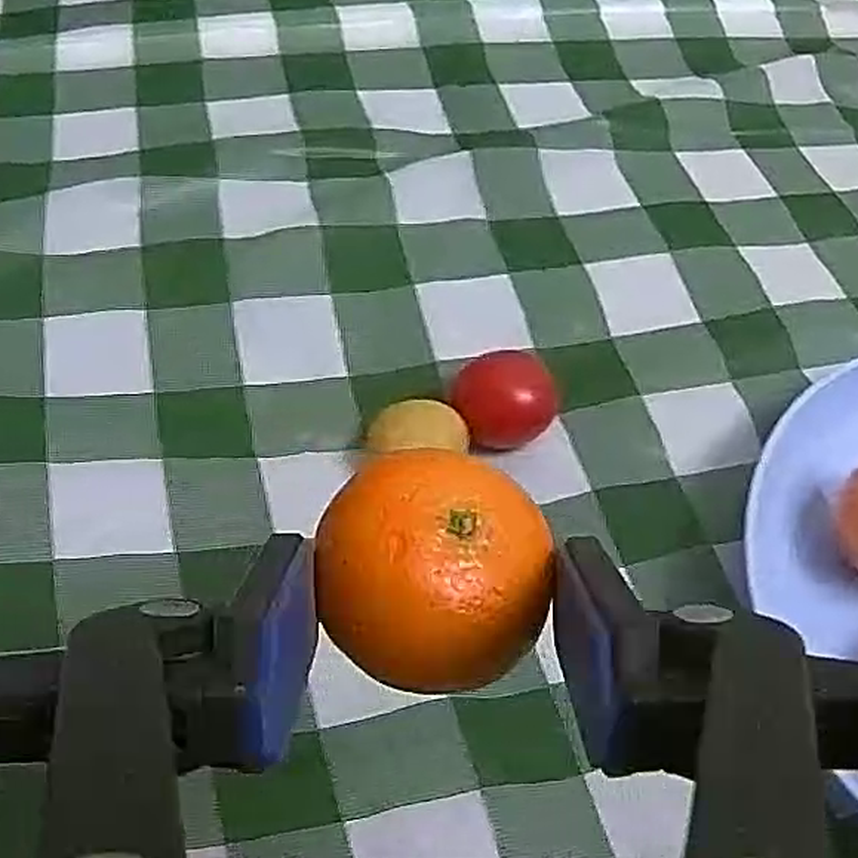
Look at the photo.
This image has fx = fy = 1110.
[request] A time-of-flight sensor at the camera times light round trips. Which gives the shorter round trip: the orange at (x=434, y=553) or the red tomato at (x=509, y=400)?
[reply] The orange.
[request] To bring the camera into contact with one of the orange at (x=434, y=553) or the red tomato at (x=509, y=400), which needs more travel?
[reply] The red tomato.
